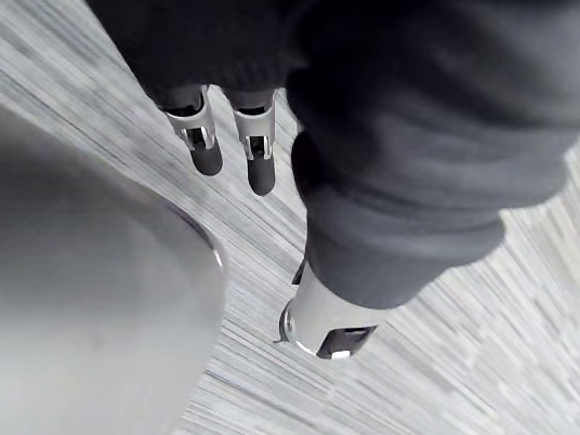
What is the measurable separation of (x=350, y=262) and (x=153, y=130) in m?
0.466

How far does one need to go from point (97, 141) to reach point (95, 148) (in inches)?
0.41

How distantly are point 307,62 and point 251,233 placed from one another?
49.0cm

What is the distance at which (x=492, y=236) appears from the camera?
72 mm

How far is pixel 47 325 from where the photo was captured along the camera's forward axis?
0.104 m

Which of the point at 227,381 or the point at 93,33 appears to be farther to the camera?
the point at 227,381

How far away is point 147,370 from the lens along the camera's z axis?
13.6 cm

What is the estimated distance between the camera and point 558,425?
1101mm

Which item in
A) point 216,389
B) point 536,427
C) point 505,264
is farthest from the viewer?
point 536,427

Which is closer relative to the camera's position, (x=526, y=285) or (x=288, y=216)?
(x=288, y=216)

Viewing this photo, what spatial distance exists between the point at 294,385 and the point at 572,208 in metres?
1.058

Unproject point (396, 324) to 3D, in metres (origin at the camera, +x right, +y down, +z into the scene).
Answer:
(0.235, 0.236, 0.702)

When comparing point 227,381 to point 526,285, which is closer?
point 227,381

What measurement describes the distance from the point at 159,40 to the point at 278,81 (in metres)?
0.027

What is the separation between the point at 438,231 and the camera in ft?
0.224

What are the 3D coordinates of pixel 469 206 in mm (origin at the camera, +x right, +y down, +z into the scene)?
(35, -2, 63)

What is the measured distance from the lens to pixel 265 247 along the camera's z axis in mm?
555

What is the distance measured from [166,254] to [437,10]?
0.099m

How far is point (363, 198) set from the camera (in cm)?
6.5

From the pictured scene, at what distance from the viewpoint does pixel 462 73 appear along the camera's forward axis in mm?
49

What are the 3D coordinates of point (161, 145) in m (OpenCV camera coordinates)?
(-0.184, -0.102, 0.479)

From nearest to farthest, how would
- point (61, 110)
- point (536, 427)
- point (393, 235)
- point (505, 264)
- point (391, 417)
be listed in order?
point (393, 235)
point (61, 110)
point (391, 417)
point (505, 264)
point (536, 427)

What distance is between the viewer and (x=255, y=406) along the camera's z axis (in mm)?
561
